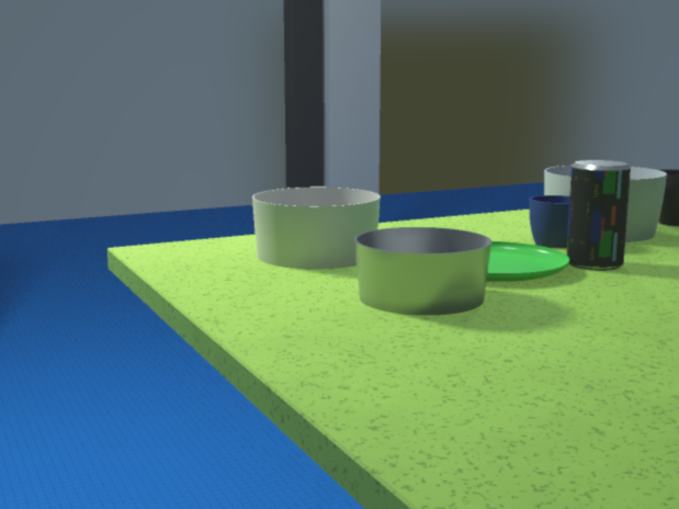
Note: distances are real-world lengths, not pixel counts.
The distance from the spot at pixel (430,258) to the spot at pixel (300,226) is 23.8 cm.
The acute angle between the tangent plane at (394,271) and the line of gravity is 5°.
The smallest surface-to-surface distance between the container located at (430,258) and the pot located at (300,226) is 8.5 cm.
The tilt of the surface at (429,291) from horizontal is 85°.
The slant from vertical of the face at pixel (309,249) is 3°.
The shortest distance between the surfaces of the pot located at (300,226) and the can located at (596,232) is 22.5 cm.
